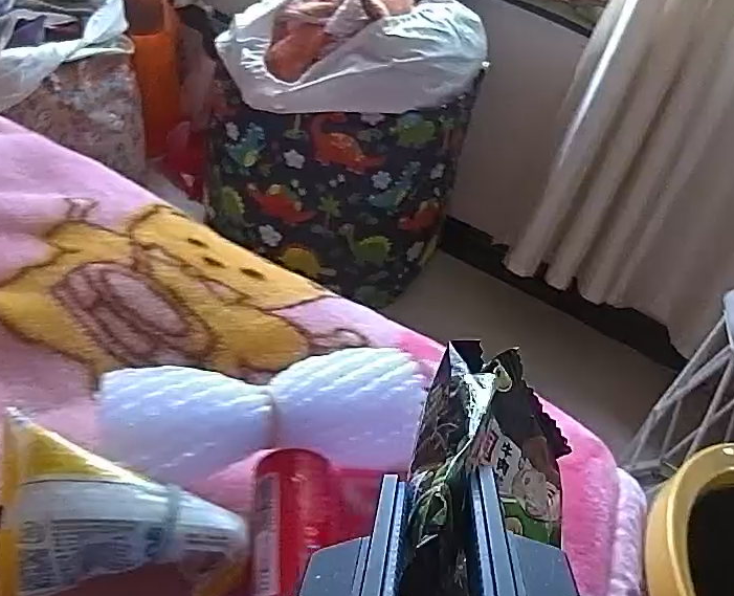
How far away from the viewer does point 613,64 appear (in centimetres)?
114.4

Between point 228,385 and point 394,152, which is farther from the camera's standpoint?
point 394,152

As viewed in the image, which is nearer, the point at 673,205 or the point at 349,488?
the point at 349,488

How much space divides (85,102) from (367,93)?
1.983ft

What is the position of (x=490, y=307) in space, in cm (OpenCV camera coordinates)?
(28.3, 2.0, 146.8)

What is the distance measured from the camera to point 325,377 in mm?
276

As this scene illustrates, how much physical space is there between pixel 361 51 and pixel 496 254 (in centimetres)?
65.3

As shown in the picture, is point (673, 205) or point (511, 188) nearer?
point (673, 205)

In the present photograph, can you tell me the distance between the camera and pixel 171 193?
1.511 metres

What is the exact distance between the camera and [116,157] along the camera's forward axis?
135.9 centimetres

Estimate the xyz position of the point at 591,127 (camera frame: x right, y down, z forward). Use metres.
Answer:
(0.443, -0.349, 1.213)

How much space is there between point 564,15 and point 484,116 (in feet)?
0.993

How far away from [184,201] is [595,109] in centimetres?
94.3

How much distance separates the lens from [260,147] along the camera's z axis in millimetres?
1186

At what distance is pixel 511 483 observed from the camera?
12.4 centimetres

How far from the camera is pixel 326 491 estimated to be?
25.4 cm

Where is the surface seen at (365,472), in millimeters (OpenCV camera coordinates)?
(-1, 83, 299)

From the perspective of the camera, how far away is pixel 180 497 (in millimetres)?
222

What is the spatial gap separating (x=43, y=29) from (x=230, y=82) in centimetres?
42.2

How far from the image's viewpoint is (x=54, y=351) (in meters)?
0.296

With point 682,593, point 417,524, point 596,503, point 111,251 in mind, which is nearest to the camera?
point 417,524

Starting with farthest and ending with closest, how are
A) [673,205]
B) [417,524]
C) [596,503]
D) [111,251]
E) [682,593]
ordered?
[673,205], [111,251], [596,503], [682,593], [417,524]
